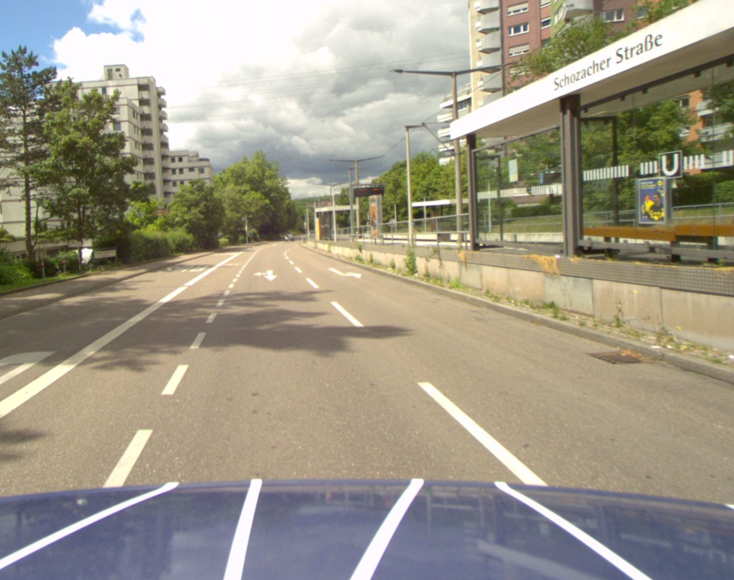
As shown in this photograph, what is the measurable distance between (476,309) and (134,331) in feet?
22.0

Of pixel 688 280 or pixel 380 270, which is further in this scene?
pixel 380 270

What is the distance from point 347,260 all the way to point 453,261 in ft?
43.4

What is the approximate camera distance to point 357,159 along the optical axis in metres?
54.1

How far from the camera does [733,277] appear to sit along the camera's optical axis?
6.64 metres

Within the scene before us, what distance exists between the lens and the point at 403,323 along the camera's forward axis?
356 inches

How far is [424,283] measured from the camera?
14.3m

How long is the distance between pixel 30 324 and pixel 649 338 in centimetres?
1044

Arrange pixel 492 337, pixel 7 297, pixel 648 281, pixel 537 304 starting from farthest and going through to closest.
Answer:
pixel 7 297 > pixel 537 304 > pixel 492 337 > pixel 648 281

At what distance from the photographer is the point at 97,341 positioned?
7.35 m

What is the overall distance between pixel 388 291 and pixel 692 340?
783 centimetres

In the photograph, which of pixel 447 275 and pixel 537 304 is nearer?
pixel 537 304

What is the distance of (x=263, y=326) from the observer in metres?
8.68

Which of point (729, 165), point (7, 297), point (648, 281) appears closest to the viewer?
point (729, 165)

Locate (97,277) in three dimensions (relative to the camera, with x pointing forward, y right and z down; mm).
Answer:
(18217, -11435, -428)

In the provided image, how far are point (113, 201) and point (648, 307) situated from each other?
72.3 feet

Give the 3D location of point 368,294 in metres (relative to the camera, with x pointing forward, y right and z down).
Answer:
(12.99, -0.11, 0.09)

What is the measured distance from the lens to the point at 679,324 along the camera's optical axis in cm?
665

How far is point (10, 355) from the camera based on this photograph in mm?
6331

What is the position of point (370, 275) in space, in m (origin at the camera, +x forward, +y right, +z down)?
(18.51, -0.09, -0.60)

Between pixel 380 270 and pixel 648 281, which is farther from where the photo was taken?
pixel 380 270

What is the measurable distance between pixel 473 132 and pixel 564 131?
3048 mm

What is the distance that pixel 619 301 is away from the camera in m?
7.48
